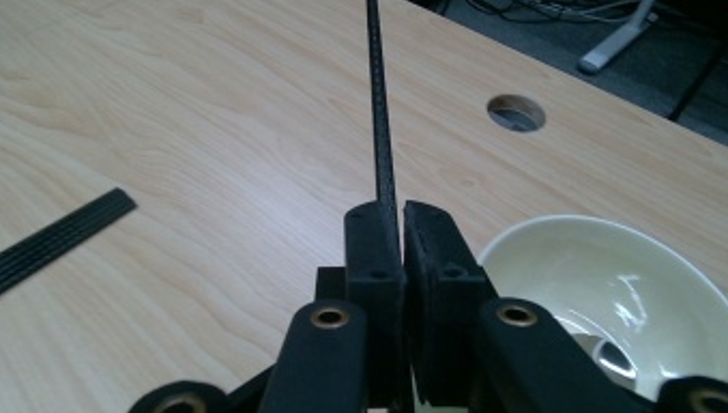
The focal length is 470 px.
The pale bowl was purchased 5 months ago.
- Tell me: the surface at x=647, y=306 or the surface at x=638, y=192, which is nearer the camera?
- the surface at x=647, y=306
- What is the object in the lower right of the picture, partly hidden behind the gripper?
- A pale, glossy bowl.
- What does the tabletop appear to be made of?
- The tabletop appears to be made of wood or a wood-effect laminate.
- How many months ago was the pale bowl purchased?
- The pale bowl was purchased 5 months ago.
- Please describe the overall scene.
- A black gripper is positioned above a light wood-grain table, with a thin, dark, strip-like object extending upward from its jaws. A pale bowl stands to the right, and another dark, ribbed object lies to the left. Beyond the table's edge, cables and a metallic furniture leg are visible on a dark floor.
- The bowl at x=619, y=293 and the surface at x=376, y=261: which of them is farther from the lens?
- the bowl at x=619, y=293
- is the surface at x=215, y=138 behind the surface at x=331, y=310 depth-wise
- yes
